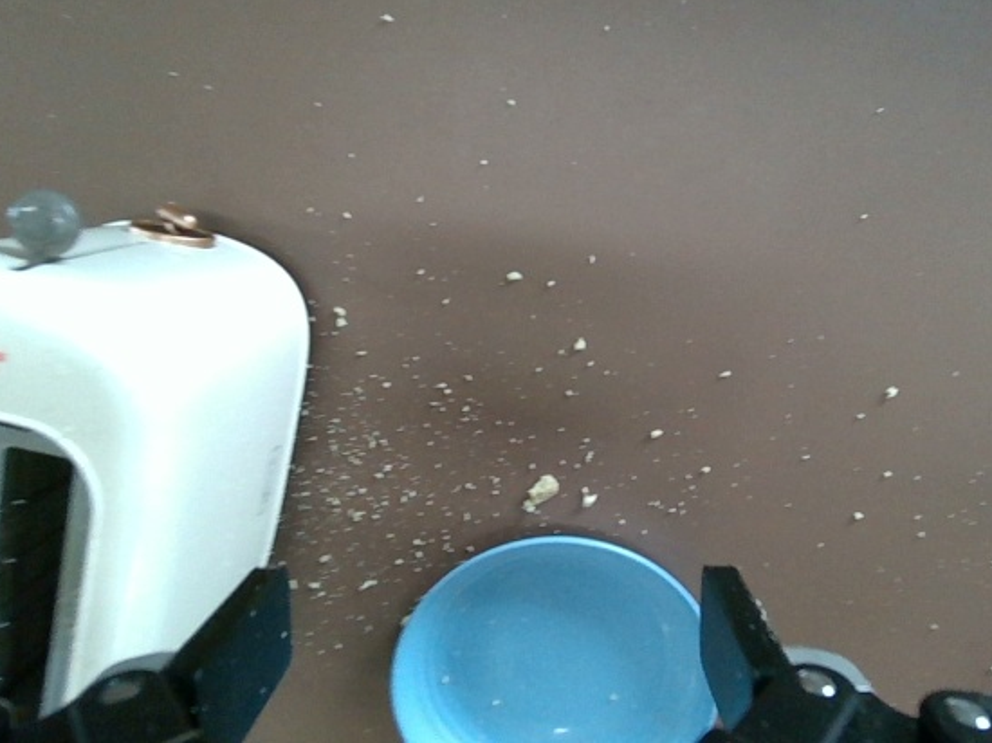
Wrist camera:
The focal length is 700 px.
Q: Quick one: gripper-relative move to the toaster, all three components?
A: Left 0.131 meters / up 0.039 meters / forward 0.078 meters
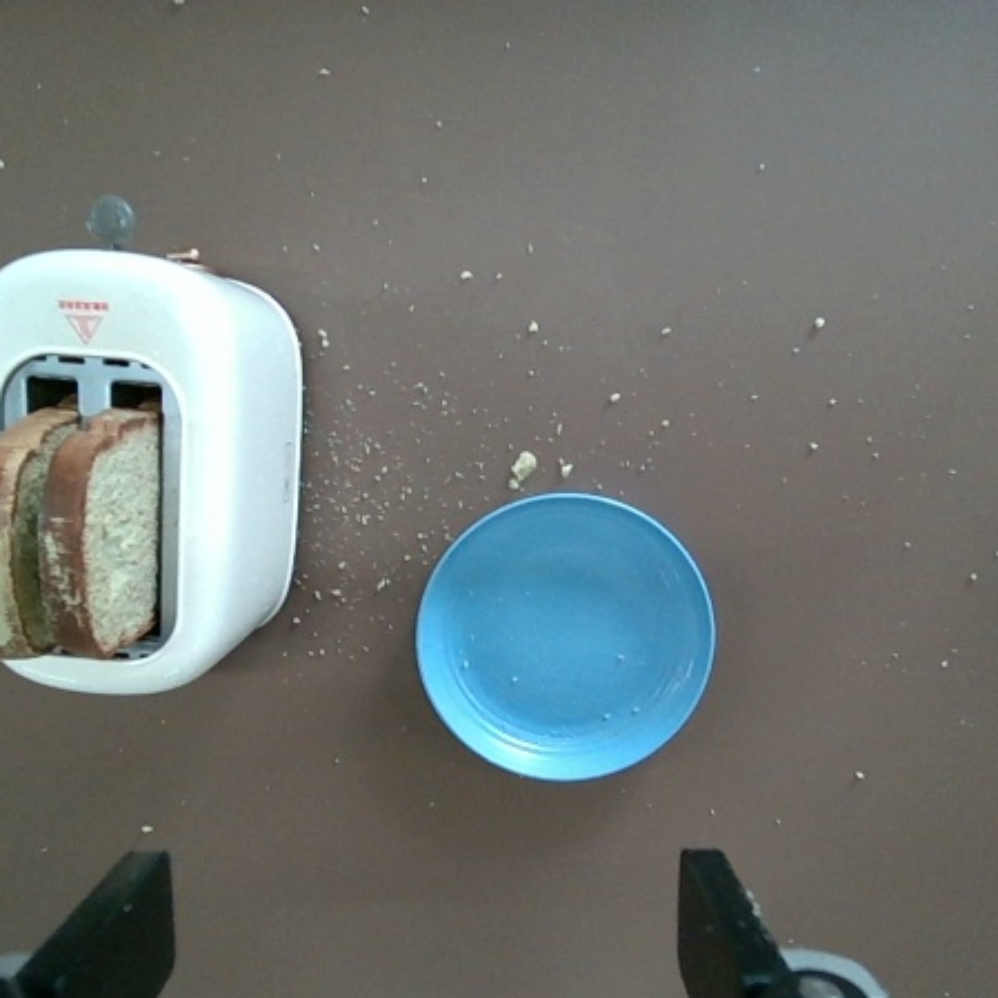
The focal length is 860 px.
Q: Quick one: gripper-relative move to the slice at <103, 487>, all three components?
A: Left 0.151 meters / up 0.068 meters / forward 0.206 meters
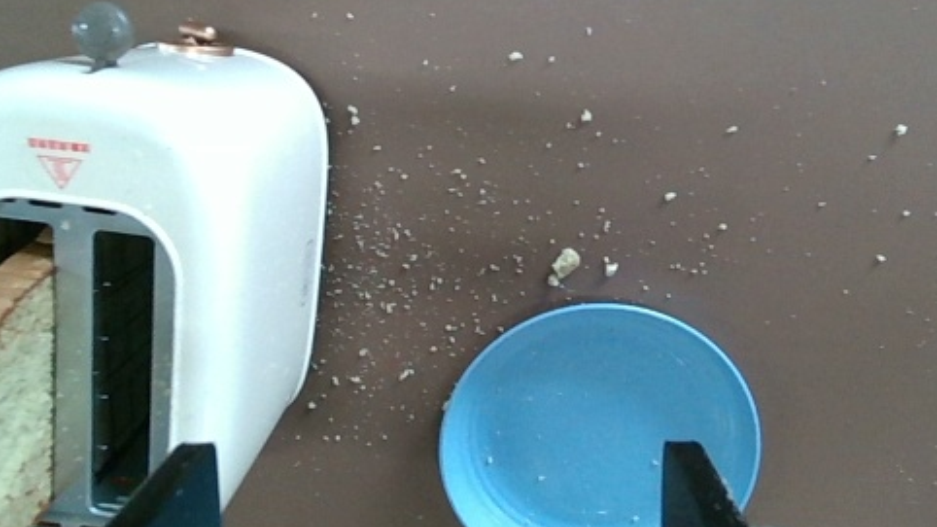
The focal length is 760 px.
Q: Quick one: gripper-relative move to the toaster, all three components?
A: Left 0.113 meters / up 0.056 meters / forward 0.127 meters
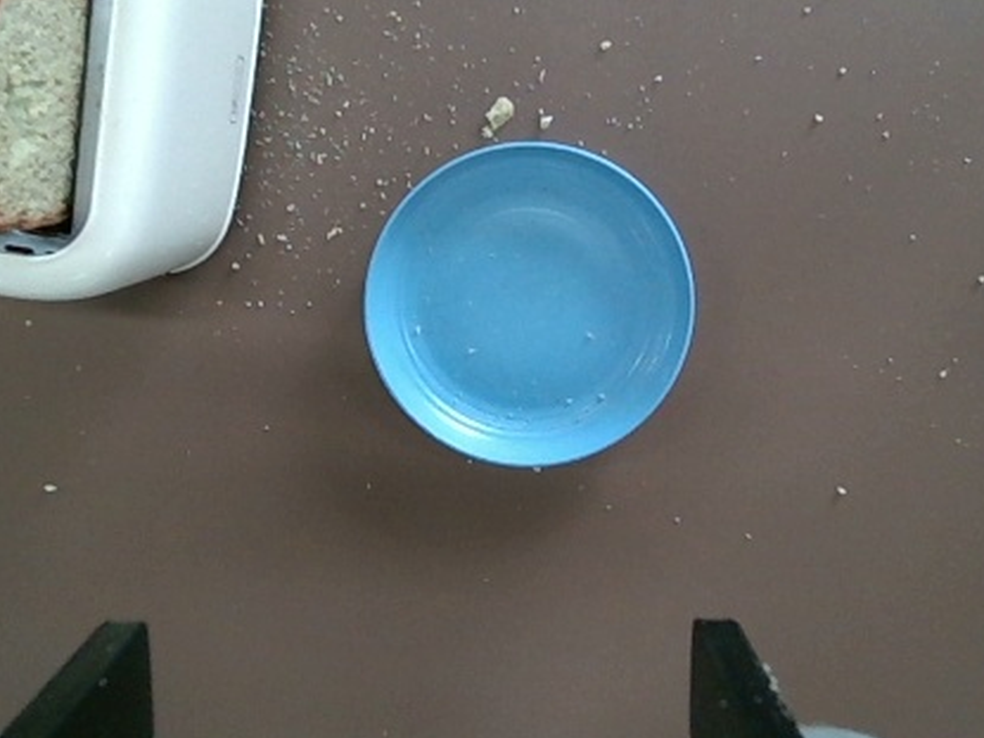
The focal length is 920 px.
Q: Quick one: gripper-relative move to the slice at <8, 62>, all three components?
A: Left 0.169 meters / up 0.132 meters / forward 0.192 meters
